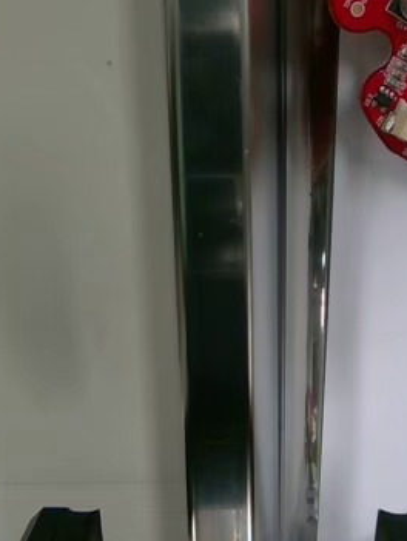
How far away from the viewer does point x=105, y=288 sit?
12.4 cm
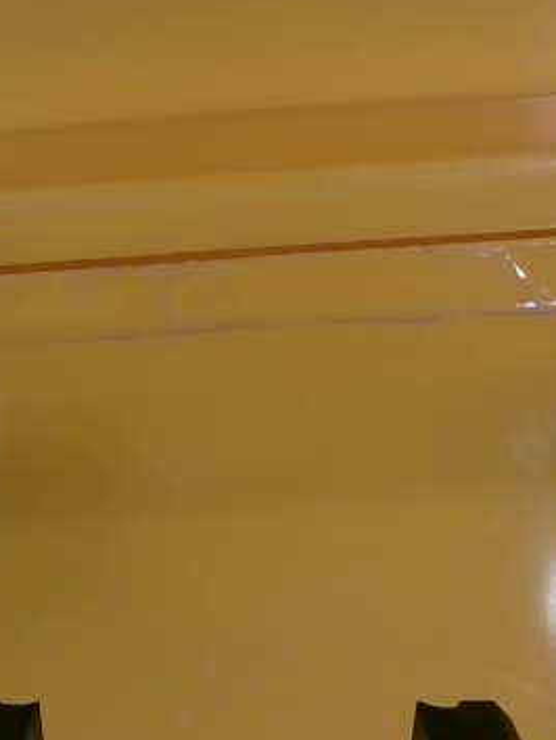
How far away from the viewer does the orange bin floor at pixel x=249, y=536 sit?
26.8 cm
